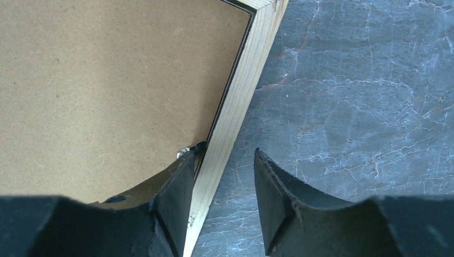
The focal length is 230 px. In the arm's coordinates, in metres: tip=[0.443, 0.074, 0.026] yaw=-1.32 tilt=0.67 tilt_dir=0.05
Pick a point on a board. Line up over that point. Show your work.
Board: at (115, 66)
Going straight down, the gripper lands at: (223, 155)
Gap right in the image ≈ -0.061 m
Gap up in the image ≈ 0.055 m
Image right, in the arm's axes = (cos(yaw), sin(yaw)) = (cos(-1.32), sin(-1.32)) = (0.248, -0.969)
Image up, in the arm's axes = (-sin(yaw), cos(yaw)) = (0.969, 0.248)
Move = gap right × image right + gap up × image up = -0.061 × (0.248, -0.969) + 0.055 × (0.969, 0.248) = (0.038, 0.073) m
Goal = tip + move = (0.443, 0.074) + (0.038, 0.073) = (0.481, 0.147) m
Distance to move = √(0.038² + 0.073²) = 0.082 m
Lined up to begin with (within 0.02 m)? 0.082 ≥ 0.02, so no
